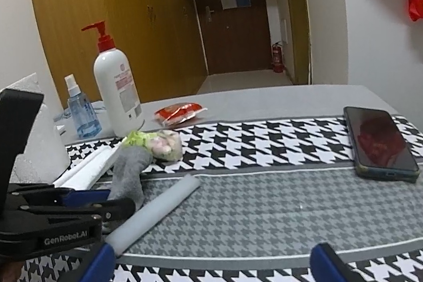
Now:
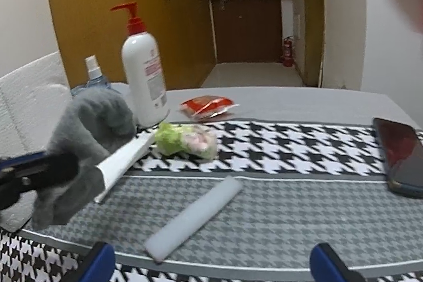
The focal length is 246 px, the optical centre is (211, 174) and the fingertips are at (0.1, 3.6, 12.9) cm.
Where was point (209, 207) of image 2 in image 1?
[166, 204]
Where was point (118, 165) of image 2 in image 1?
[89, 172]
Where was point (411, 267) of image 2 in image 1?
[380, 251]
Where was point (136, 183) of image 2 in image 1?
[107, 188]
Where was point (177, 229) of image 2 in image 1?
[134, 225]
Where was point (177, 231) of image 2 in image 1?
[134, 227]
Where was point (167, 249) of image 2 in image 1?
[124, 243]
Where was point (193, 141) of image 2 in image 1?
[156, 145]
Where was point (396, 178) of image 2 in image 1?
[364, 162]
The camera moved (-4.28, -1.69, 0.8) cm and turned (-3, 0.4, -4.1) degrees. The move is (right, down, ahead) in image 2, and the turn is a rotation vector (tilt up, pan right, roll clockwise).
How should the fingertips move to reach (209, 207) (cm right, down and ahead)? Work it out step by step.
Same point in image 1: (166, 204)
Lens distortion: small
With the camera's turn undone = (166, 204) rotated by (3, -0.4, 4.1) degrees = (163, 188)
Shift in x = 163 − 209 = -46 px
Pixels from centre = 163 − 211 = -48 px
Depth = (focal length × move right − pixels from centre × move ahead) ÷ shift = (246 × (-4.28) − (-48) × 0.8) ÷ (-46) = (-1052.88 − (-38.4)) ÷ (-46) = -1014.48 ÷ (-46) = 22.1 cm
Right of the camera = (x − centre x) × depth ÷ focal length = (209 − 211) × 22.1 ÷ 246 = -0.2 cm
Down from the camera = (y − centre y) × depth ÷ focal length = (207 − 174) × 22.1 ÷ 246 = 3.0 cm
Offset = (right, down, depth) − fingertips = (-0.2, 3.0, 22.1) − (0.1, 3.6, 12.9) = (-0.3, -0.6, 9.2) cm
Between the fingers? no
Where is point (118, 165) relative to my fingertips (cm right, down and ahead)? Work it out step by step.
Same point in image 1: (89, 172)
Lens distortion: too large to triangulate
Estimated depth ≈ 28.1 cm
Right of the camera ≈ -11.3 cm
Down from the camera ≈ -1.2 cm
Offset = (right, down, depth) − fingertips = (-11.3, -1.2, 28.1) − (0.1, 3.6, 12.9) = (-11.4, -4.8, 15.2) cm
Between the fingers? no
